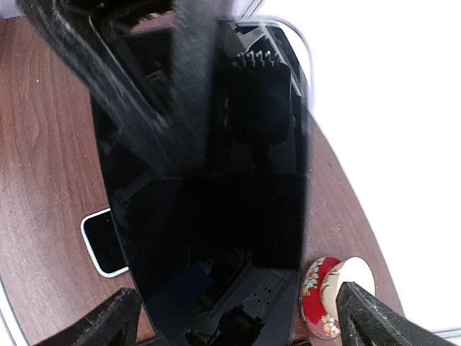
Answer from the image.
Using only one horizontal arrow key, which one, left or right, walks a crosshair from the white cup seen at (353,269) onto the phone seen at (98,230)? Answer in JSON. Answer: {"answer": "left"}
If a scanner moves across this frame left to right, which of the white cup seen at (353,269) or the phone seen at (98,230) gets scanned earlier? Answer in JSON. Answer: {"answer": "the phone"}
